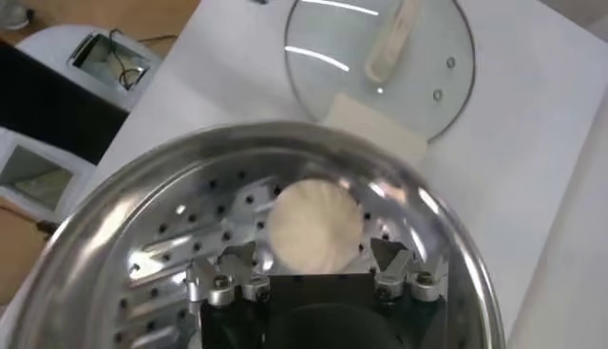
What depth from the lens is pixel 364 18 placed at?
451 millimetres

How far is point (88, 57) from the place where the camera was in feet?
3.10

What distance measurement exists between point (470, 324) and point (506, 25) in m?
0.47

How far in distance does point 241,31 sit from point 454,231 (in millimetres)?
374

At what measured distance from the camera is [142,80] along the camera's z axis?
0.96m

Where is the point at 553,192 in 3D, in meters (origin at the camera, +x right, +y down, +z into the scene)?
(0.363, 0.019, 0.455)

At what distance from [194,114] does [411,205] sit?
0.31m

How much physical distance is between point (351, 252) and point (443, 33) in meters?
0.39

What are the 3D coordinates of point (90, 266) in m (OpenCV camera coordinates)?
(-0.153, 0.062, 0.221)

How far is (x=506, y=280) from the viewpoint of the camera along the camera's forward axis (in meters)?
0.43

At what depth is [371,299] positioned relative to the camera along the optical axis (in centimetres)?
14.8

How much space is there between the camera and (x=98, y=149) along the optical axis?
2.818 feet

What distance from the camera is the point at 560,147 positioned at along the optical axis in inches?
18.25

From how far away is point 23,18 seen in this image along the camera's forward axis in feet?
3.38

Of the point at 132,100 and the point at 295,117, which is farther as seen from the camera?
the point at 132,100

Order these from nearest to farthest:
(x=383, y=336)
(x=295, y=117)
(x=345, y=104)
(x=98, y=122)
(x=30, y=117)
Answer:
(x=383, y=336) → (x=345, y=104) → (x=295, y=117) → (x=30, y=117) → (x=98, y=122)

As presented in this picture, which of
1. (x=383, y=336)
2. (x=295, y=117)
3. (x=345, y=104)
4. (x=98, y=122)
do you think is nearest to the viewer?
(x=383, y=336)

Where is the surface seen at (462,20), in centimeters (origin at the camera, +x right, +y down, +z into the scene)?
(23.2, -23.8, 46.2)

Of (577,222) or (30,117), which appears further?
(30,117)

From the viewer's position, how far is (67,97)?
74.0 cm

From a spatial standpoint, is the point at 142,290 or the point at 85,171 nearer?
the point at 142,290

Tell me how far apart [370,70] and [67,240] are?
35.4 centimetres

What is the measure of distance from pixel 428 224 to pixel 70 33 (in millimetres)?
1138
